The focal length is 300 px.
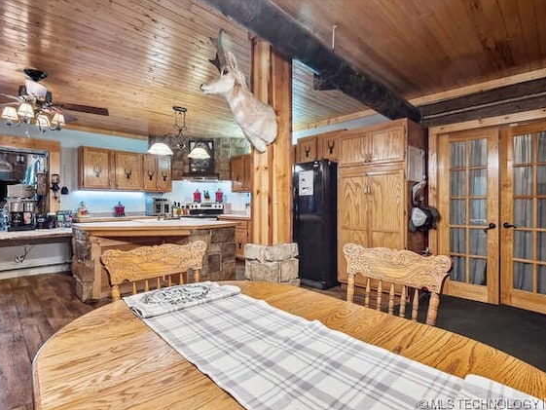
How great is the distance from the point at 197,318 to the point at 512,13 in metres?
2.92

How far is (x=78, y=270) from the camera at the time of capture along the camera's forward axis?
3600 mm

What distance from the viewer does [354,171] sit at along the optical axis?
148 inches

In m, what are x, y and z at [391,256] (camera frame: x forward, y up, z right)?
(1.33, -0.23, 0.54)

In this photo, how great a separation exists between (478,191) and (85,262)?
4.61 m

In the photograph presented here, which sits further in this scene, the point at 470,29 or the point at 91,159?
the point at 91,159

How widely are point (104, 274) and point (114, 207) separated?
2730 millimetres

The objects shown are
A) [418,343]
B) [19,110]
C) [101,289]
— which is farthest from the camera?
[101,289]

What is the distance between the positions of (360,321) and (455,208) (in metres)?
3.21

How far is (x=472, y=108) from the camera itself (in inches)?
132

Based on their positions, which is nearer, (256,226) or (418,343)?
(418,343)

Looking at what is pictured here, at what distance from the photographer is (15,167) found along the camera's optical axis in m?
7.24

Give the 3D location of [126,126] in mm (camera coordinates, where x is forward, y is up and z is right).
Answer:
(5437, 1428, -2656)

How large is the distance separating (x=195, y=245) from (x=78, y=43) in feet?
7.84

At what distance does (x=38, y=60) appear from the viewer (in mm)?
3014

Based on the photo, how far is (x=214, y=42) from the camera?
1.85 m

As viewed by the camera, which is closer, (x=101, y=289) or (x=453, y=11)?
(x=453, y=11)

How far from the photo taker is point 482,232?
337 centimetres

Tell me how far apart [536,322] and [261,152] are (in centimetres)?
308

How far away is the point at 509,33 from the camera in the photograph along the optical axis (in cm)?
238

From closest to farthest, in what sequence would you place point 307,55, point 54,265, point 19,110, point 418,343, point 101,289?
1. point 418,343
2. point 307,55
3. point 19,110
4. point 101,289
5. point 54,265

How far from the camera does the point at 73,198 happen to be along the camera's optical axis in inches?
215

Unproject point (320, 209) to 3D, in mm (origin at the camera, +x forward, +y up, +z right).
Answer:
(3879, -64, 632)
